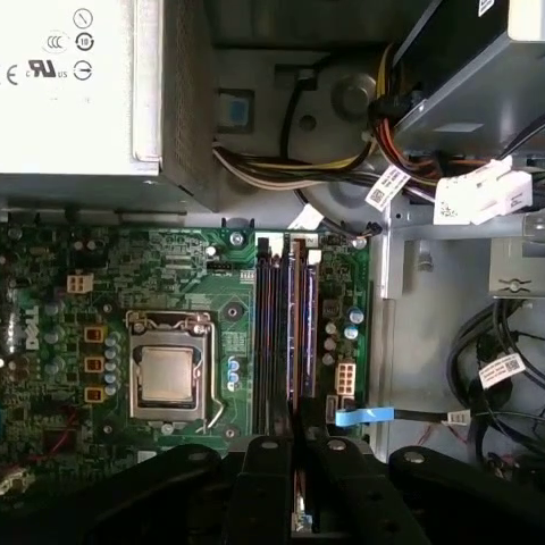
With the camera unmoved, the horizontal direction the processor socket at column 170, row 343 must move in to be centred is right.
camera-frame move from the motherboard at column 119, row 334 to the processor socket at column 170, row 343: 3.1 centimetres to the right, 0.5 centimetres down and 0.3 centimetres back
